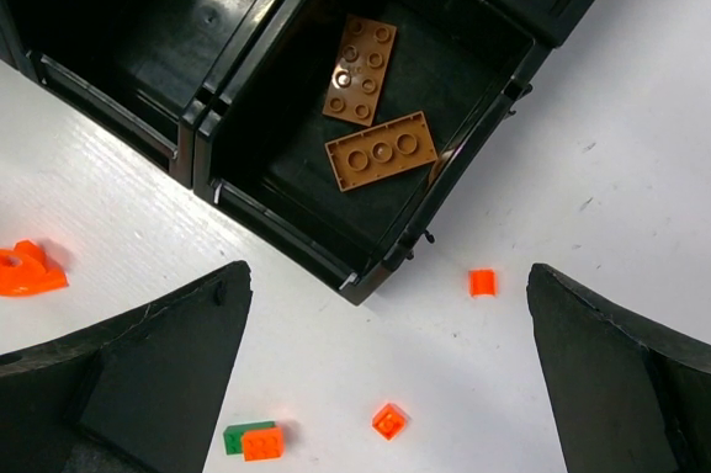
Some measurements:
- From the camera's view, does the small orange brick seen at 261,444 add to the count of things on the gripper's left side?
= yes
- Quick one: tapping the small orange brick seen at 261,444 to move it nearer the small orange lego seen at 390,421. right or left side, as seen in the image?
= left
